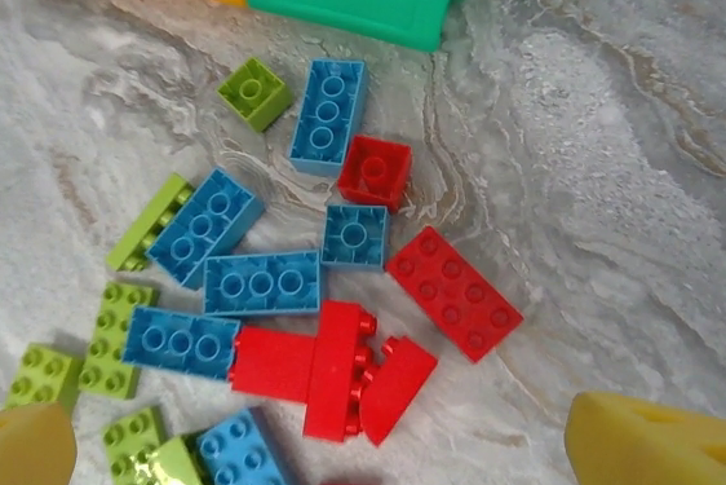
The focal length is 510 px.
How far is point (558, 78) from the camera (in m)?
0.280
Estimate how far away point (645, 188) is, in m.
0.254
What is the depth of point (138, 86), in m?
0.348
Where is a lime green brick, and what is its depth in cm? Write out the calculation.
Pixel: (127, 256)
Opposite edges: (119, 269), (187, 183)
Size in the image = sqrt((187 - 119)^2 + (269 - 183)^2) = 110 px
Physical size ≈ 6.1 cm
Distance = focal length * physical size / size in the image = 510 * 6.1 / 110 = 28.3 cm
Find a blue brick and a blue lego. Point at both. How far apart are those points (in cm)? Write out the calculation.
Blue brick: at (331, 113), depth ≈ 29.0 cm
Blue lego: at (251, 285), depth ≈ 26.5 cm
Gap in the image plane ≈ 10.5 cm
Depth gap = 29.0 - 26.5 = 2.5 cm
Distance = sqrt(gap in the image plane^2 + depth gap^2) = sqrt(10.5^2 + 2.5^2) = 10.8 cm
